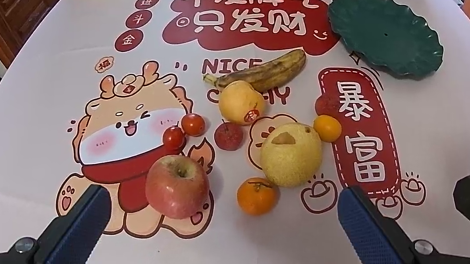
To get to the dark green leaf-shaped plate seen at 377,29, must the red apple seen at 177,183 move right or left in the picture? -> Right.
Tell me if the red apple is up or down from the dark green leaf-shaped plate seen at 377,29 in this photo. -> Down.
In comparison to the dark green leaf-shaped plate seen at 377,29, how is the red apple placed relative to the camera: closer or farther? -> Closer.
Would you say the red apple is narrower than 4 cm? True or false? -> False.
